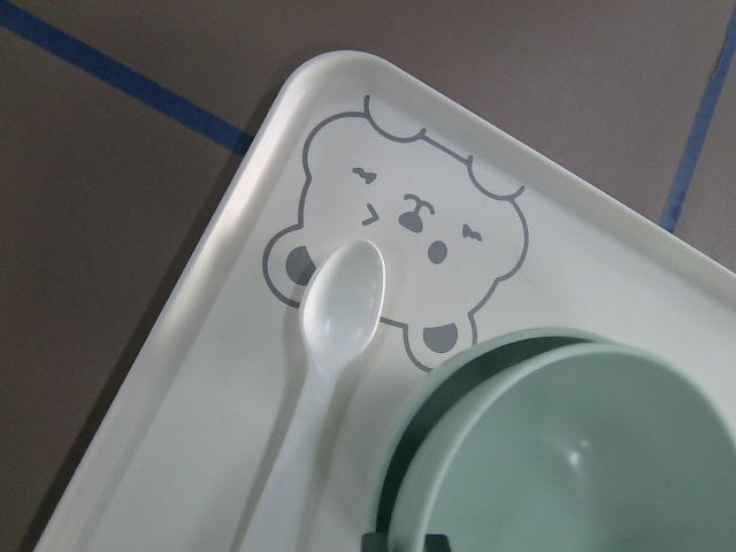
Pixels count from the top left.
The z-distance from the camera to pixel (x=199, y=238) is 21.5 cm.
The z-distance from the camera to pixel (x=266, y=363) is 21.6 cm.
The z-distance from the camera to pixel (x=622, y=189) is 27.0 cm.
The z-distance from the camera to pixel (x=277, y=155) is 22.3 cm.
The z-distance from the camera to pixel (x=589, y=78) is 27.1 cm.
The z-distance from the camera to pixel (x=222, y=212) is 20.9 cm.
